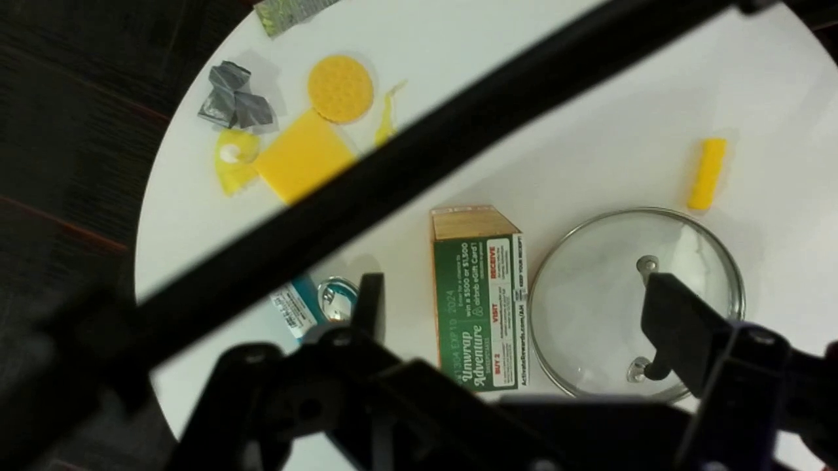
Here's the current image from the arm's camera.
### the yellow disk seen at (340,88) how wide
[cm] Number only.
4.8

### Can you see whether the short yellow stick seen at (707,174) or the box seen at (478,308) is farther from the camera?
short yellow stick

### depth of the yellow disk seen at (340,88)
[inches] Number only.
13.9

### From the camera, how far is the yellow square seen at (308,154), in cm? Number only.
36.4

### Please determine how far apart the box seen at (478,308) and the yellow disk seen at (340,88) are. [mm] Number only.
197

